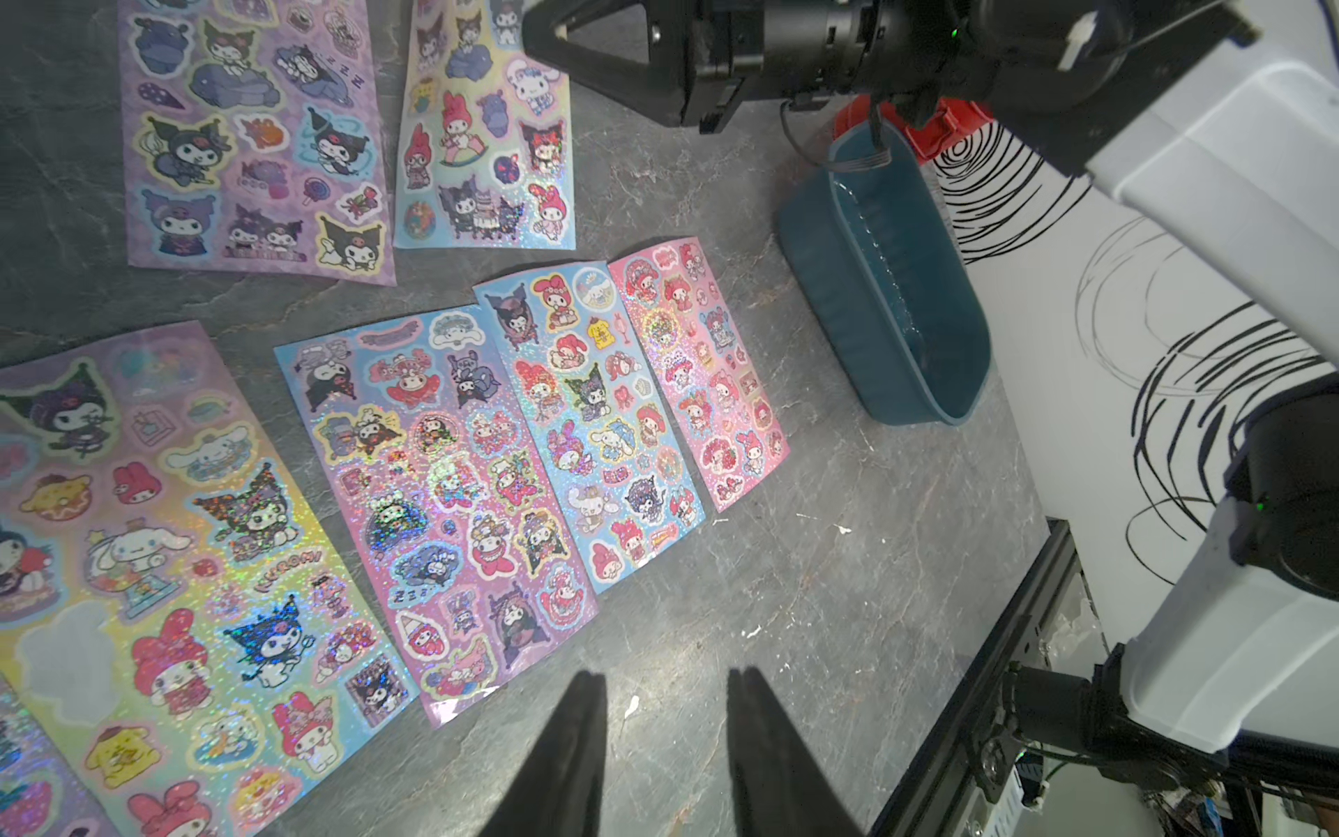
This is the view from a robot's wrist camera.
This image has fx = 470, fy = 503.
**The pink sticker sheet @ <685, 329>, length end to end (centimetres)?**
17.0 cm.

**The pink sticker sheet @ <685, 329> and the lilac sticker sheet @ <248, 91>: which is further from the camera?**
The pink sticker sheet.

